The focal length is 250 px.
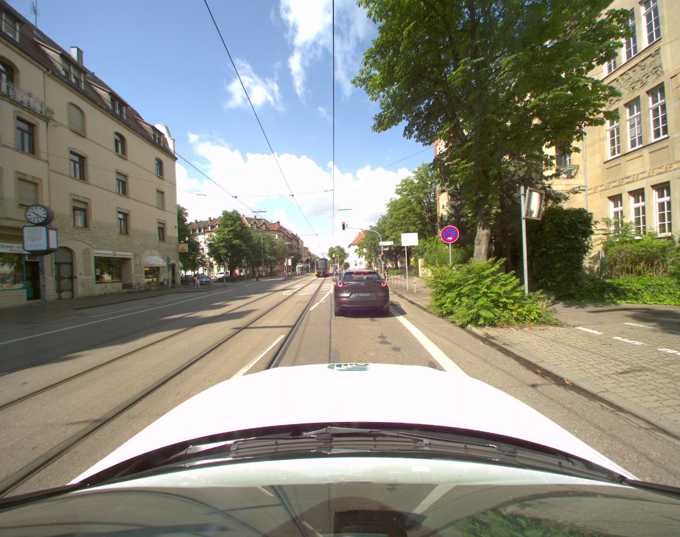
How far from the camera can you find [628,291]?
806cm

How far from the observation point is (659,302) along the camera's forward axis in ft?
24.9

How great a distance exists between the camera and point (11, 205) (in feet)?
44.6

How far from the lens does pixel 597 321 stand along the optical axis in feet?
19.1

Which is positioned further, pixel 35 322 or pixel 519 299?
pixel 35 322

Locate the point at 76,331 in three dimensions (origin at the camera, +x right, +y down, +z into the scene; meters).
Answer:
(-8.24, 1.96, 7.82)

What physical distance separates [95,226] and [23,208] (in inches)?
229

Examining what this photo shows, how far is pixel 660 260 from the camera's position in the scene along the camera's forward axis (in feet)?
33.4

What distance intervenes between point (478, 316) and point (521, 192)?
10.9ft

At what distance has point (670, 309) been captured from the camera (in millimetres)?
6611

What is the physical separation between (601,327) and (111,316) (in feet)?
54.9

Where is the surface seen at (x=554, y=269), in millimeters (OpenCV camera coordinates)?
(7160, 98, 8663)

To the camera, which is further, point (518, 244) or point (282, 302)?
point (282, 302)

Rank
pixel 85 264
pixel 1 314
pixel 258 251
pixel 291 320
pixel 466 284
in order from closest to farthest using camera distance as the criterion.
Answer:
pixel 466 284 < pixel 291 320 < pixel 1 314 < pixel 85 264 < pixel 258 251

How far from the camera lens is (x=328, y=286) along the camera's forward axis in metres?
21.8

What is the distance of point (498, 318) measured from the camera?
6.28m

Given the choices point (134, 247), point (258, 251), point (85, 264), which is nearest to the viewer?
point (85, 264)

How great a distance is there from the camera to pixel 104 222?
2063cm

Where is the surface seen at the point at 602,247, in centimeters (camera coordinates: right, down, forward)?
(1318, -97, 1304)

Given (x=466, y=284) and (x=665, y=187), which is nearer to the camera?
(x=466, y=284)

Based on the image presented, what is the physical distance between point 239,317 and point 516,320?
26.4 feet

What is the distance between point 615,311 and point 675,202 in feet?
26.4

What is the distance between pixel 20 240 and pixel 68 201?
426 cm
